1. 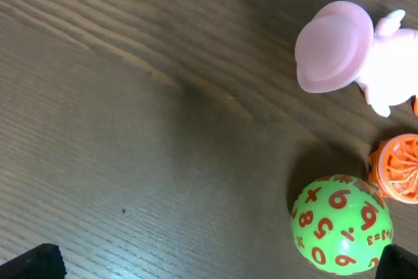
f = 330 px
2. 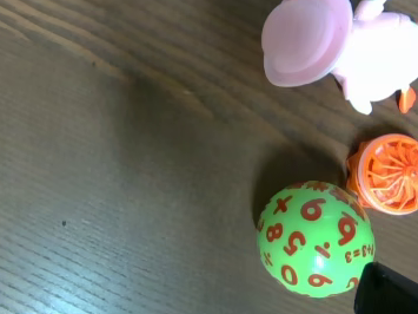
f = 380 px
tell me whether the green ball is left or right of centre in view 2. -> Right
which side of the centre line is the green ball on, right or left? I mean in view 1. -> Right
